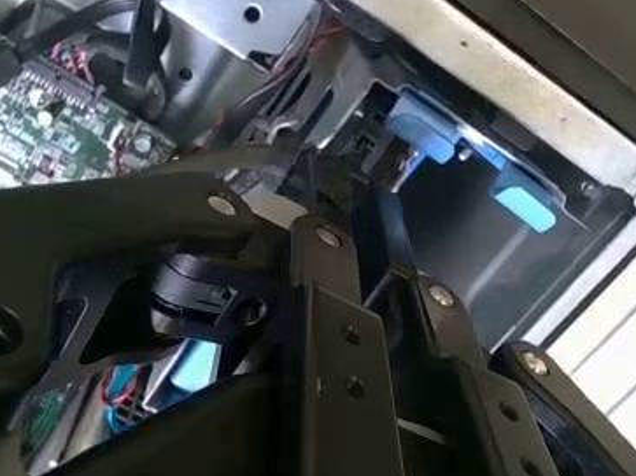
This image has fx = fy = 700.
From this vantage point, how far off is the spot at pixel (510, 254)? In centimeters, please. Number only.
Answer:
20.7
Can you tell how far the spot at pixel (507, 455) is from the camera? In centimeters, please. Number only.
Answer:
8.2
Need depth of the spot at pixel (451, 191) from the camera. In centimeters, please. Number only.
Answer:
25.5
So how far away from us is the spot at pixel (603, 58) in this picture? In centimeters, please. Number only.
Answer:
14.1
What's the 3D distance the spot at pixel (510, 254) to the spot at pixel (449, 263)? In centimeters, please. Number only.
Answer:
2.9
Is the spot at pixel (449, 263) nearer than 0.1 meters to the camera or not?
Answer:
no
